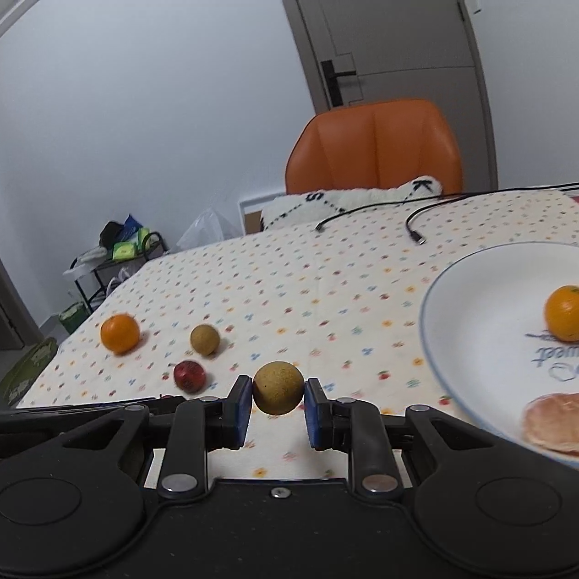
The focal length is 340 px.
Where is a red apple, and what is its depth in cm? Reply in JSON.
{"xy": [190, 377], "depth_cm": 24.5}
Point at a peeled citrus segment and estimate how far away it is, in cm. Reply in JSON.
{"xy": [564, 423], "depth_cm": 11.0}
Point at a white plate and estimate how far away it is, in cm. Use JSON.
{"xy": [490, 352], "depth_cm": 19.3}
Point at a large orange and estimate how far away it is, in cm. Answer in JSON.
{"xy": [119, 331], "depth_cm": 31.9}
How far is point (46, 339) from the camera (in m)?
2.265
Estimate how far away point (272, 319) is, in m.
0.310
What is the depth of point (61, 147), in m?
1.624
